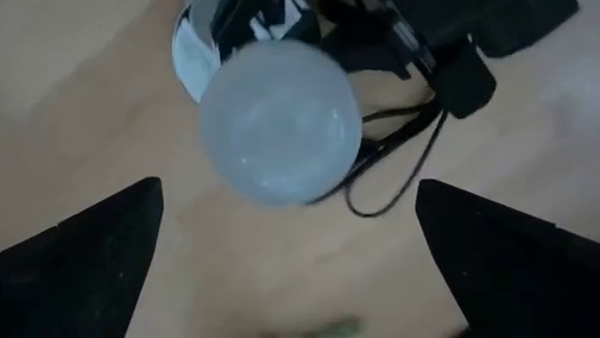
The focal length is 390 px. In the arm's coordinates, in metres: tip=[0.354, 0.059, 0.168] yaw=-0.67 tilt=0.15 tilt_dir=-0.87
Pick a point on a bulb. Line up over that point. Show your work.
Bulb: at (278, 111)
Going straight down, the gripper lands at: (269, 152)
Offset right in the image ≈ 0.004 m
Offset up in the image ≈ 0.013 m
Image right, in the arm's axes = (cos(yaw), sin(yaw)) = (cos(-0.67), sin(-0.67)) = (0.784, -0.621)
Image up, in the arm's axes = (-sin(yaw), cos(yaw)) = (0.621, 0.784)
Move = offset right * image right + offset up * image up = 0.004 * (0.784, -0.621) + 0.013 * (0.621, 0.784) = (0.011, 0.008) m
Target = tip + move = (0.354, 0.059) + (0.011, 0.008) = (0.365, 0.067) m
Length of the move = sqrt(0.011^2 + 0.008^2) = 0.014 m
Lined up before the move (within 0.02 m)? 0.014 < 0.02, so yes
